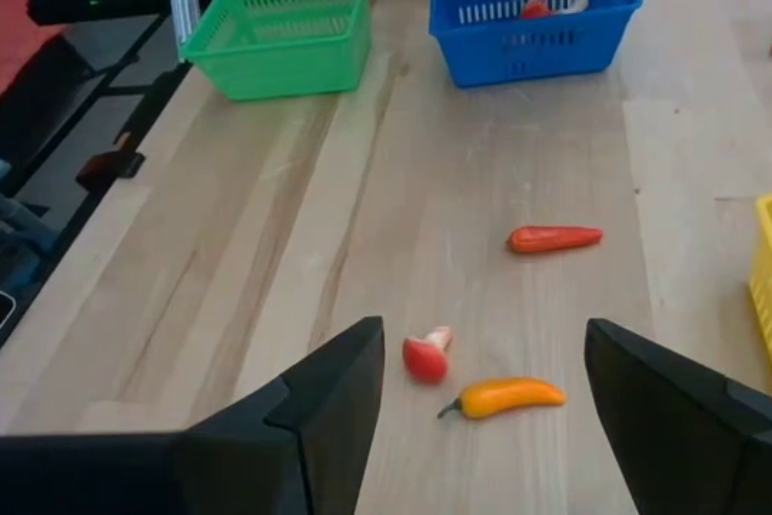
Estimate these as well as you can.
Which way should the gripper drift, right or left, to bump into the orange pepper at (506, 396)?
right
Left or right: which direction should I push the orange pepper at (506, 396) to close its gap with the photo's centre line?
left
